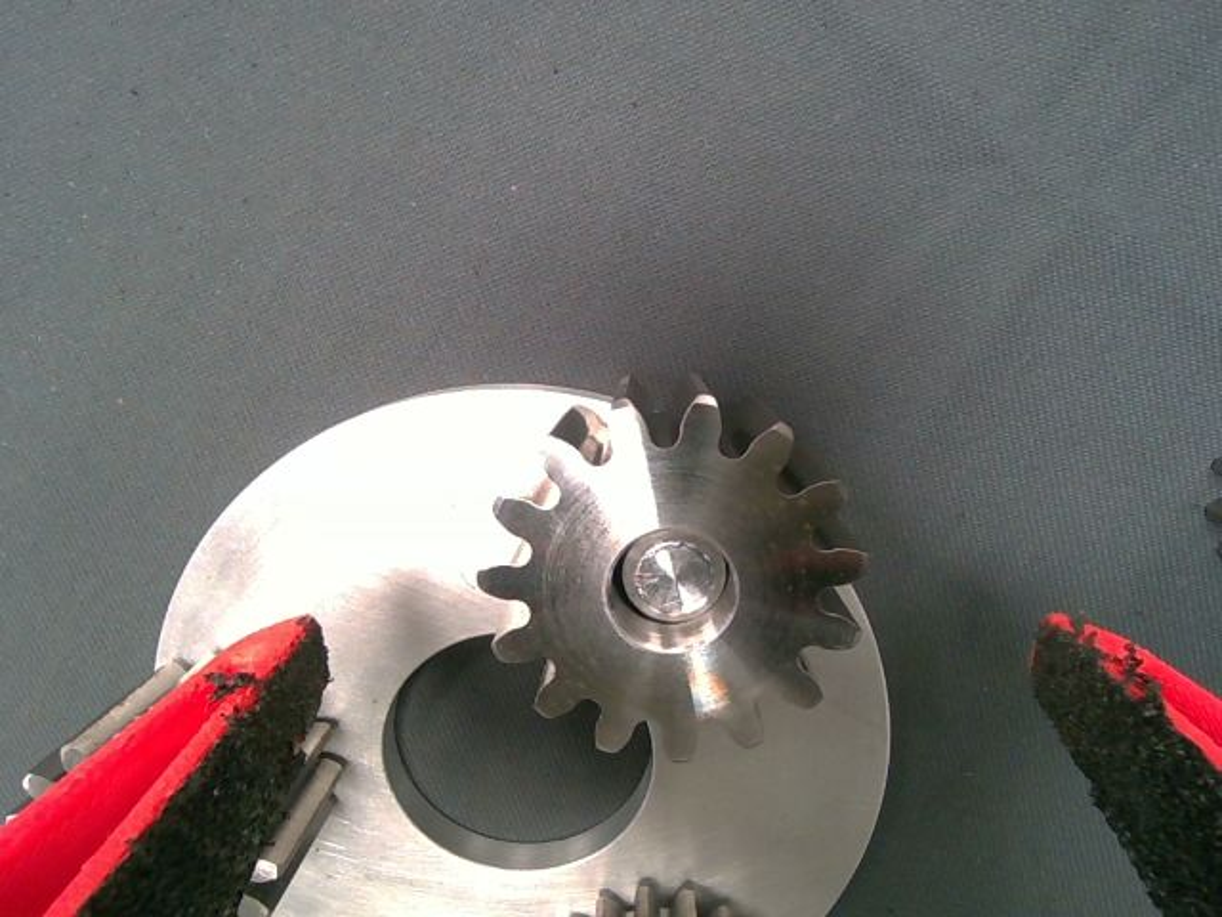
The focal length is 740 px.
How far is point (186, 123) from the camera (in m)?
0.120
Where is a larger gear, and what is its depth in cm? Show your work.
Location: (676, 572)
Edges: (632, 399), (706, 719)
Size in the image = √((706 − 632)² + (719 − 399)²) = 328 px
Real size ≈ 4.3 cm
Depth = focal length × real size ÷ size in the image = 740 × 4.3 ÷ 328 = 9.7 cm
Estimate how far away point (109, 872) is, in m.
0.058
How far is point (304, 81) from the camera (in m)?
0.118
